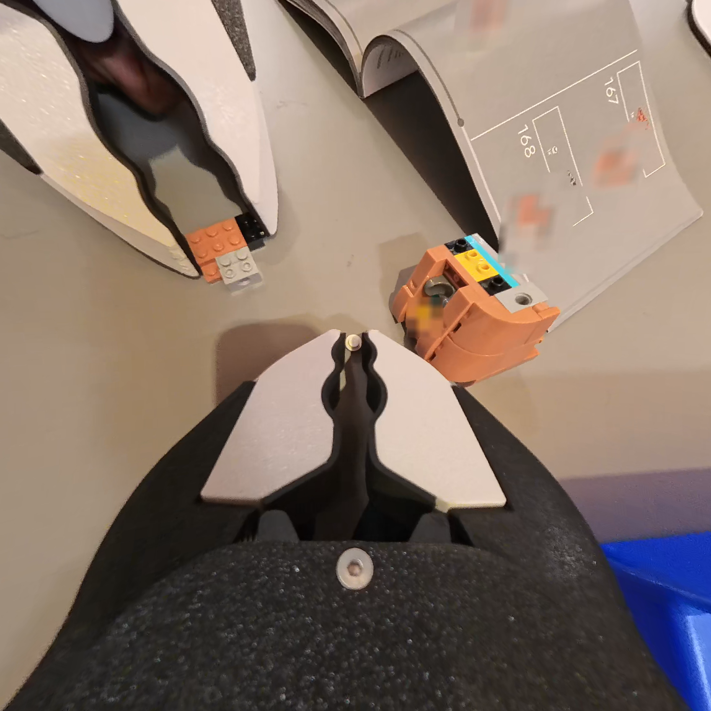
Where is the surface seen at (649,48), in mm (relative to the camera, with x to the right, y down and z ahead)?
(192, -200, 200)

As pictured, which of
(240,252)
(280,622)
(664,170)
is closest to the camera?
(280,622)

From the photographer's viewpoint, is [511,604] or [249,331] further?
[249,331]

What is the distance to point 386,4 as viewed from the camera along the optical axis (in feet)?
0.540

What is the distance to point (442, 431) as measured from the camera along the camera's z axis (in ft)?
0.265

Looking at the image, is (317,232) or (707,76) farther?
(707,76)

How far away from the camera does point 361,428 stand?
0.468ft

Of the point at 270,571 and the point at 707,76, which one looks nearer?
the point at 270,571

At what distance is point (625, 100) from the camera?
16.0cm

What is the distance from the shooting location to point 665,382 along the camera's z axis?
159 mm

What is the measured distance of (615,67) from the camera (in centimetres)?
15.5

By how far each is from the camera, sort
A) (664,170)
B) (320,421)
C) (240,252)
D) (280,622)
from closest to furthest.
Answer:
(280,622), (320,421), (240,252), (664,170)

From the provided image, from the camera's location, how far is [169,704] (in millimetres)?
38

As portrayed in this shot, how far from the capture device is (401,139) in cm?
17.2

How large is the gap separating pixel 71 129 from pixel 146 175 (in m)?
0.060

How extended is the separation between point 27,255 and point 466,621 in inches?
8.36

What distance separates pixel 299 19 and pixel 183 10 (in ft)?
0.403

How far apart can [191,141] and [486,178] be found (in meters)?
0.151

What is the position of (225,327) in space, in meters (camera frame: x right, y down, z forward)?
(-0.061, -0.013, 0.145)

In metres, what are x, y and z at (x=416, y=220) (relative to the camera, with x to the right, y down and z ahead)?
(0.033, -0.072, 0.164)

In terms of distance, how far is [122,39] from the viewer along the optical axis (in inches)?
4.93

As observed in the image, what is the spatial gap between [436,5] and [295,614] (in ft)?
0.882

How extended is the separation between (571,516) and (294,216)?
0.160 meters
